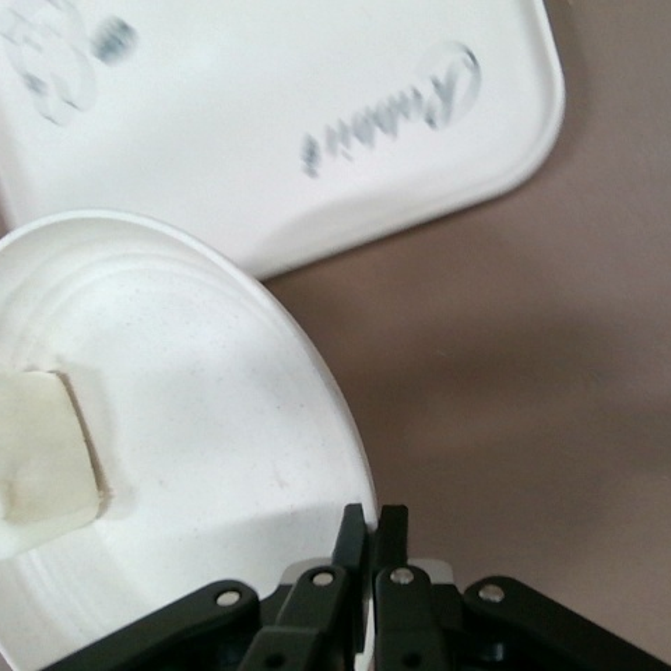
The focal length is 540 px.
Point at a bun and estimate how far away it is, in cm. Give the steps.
Pixel: (24, 462)
Edge pixels: (31, 372), (31, 548)
Size in pixels = 548 - 372 = 176 px
Actual size: about 5.9 cm
Depth = focal length * actual size / size in pixels = 540 * 5.9 / 176 = 18.1 cm
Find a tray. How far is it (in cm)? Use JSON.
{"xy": [281, 127], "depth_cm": 24.0}
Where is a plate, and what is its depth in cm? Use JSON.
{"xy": [200, 406], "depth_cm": 17.8}
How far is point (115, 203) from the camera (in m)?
0.285
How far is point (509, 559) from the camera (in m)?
0.238
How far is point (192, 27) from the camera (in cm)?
24.8
